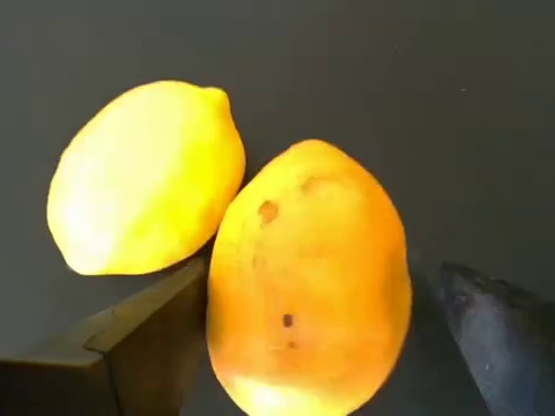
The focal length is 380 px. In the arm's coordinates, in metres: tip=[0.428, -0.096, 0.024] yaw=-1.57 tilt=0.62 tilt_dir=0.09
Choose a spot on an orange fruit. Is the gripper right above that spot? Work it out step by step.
Orange fruit: pixel (308, 277)
Spot straight below the gripper: (327, 276)
Offset right in the picture ≈ -0.005 m
Offset up in the picture ≈ -0.002 m
Picture right, in the arm's axes = (cos(yaw), sin(yaw)) = (cos(-1.57), sin(-1.57)) = (0.001, -1.000)
Picture up, in the arm's axes = (-sin(yaw), cos(yaw)) = (1.000, 0.001)
Move = offset right × picture right + offset up × picture up = -0.005 × (0.001, -1.000) + (-0.002) × (1.000, 0.001) = (-0.002, 0.005) m
Target = tip + move = (0.428, -0.096) + (-0.002, 0.005) = (0.426, -0.091) m
Length of the move = √((-0.002)² + 0.005²) = 0.005 m
Lined up (within 0.02 m)? 0.005 < 0.02, so yes
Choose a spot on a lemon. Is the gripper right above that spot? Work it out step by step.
Lemon: pixel (146, 173)
Spot straight below the gripper: (327, 276)
Offset right in the picture ≈ -0.048 m
Offset up in the picture ≈ 0.026 m
Picture right, in the arm's axes = (cos(yaw), sin(yaw)) = (cos(-1.57), sin(-1.57)) = (0.001, -1.000)
Picture up, in the arm's axes = (-sin(yaw), cos(yaw)) = (1.000, 0.001)
Move = offset right × picture right + offset up × picture up = -0.048 × (0.001, -1.000) + 0.026 × (1.000, 0.001) = (0.026, 0.048) m
Target = tip + move = (0.428, -0.096) + (0.026, 0.048) = (0.454, -0.048) m
Length of the move = √(0.026² + 0.048²) = 0.055 m
Lined up (within 0.02 m)? 0.055 ≥ 0.02, so no
